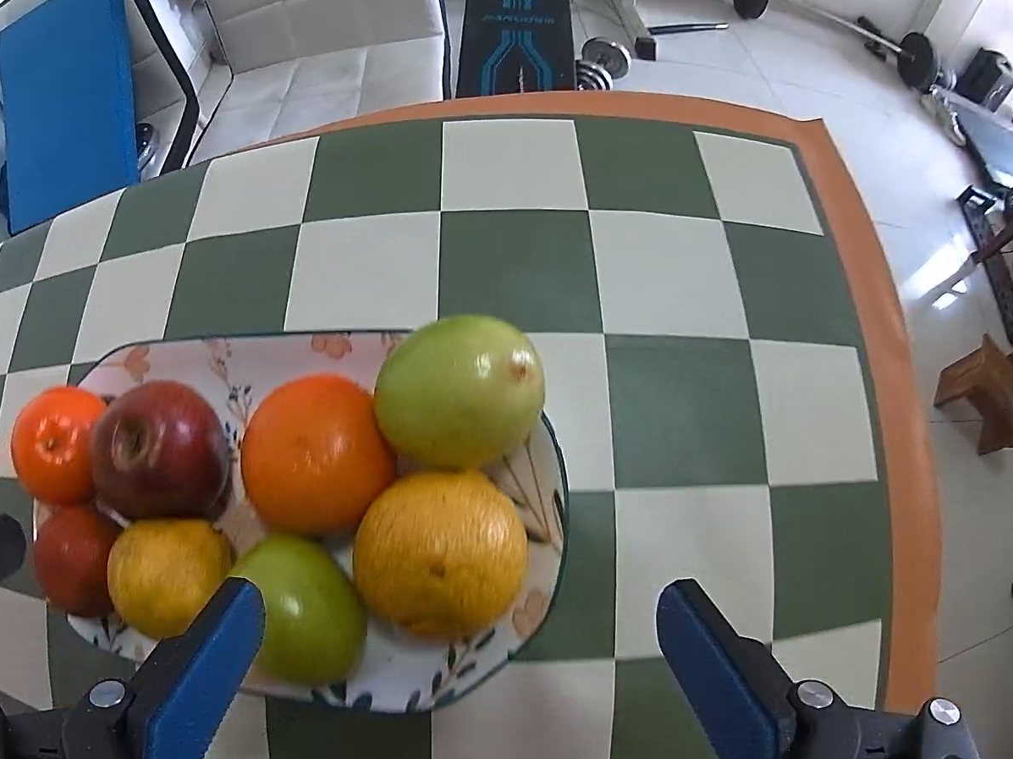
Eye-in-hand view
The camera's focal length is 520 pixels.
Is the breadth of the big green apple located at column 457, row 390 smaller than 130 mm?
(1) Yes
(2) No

1

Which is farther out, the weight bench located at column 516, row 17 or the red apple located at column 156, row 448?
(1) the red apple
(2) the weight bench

2

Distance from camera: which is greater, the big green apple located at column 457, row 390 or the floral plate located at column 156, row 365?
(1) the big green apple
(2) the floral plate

2

